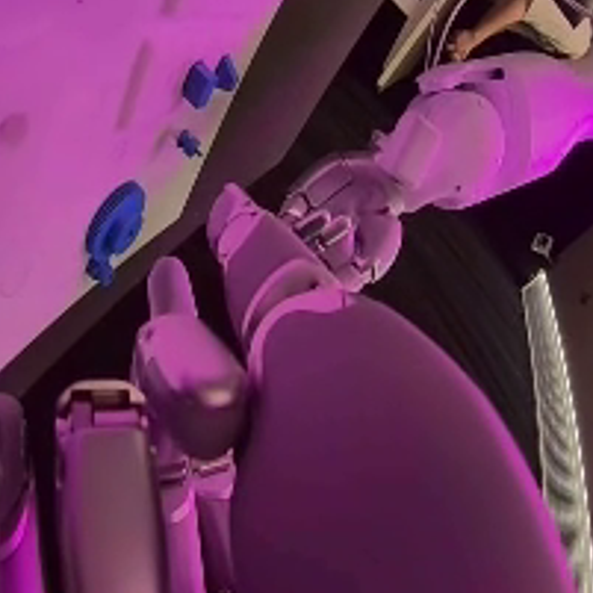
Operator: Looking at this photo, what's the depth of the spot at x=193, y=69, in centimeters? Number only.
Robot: 26.1
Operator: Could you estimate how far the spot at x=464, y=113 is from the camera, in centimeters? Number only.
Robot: 35.1
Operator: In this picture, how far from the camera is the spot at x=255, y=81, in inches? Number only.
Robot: 16.7
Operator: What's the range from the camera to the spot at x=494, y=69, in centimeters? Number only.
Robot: 36.7
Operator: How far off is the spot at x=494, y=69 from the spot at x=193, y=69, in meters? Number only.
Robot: 0.301
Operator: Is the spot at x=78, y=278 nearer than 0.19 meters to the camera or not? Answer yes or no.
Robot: no
